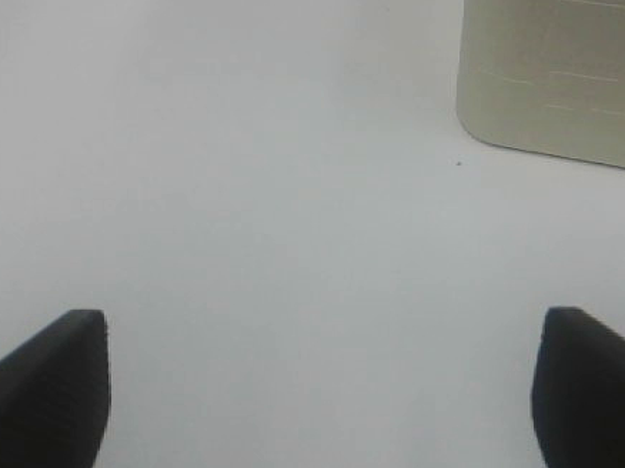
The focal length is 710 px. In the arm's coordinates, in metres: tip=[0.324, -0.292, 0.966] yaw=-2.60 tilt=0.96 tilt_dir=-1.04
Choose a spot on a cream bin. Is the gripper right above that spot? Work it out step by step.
Cream bin: at (621, 44)
Spot straight below the gripper: below the picture
Offset right in the picture ≈ 0.161 m
Offset up in the picture ≈ 0.218 m
Picture right, in the arm's axes = (cos(yaw), sin(yaw)) = (cos(-2.60), sin(-2.60)) = (-0.857, -0.516)
Picture up, in the arm's axes = (-sin(yaw), cos(yaw)) = (0.516, -0.857)
Move = offset right * picture right + offset up * picture up = 0.161 * (-0.857, -0.516) + 0.218 * (0.516, -0.857) = (-0.025, -0.270) m
Goal = tip + move = (0.324, -0.292) + (-0.025, -0.270) = (0.299, -0.562) m
Distance to move = sqrt((-0.025)^2 + (-0.270)^2) = 0.271 m
Lined up (within 0.02 m)? 0.271 >= 0.02, so no
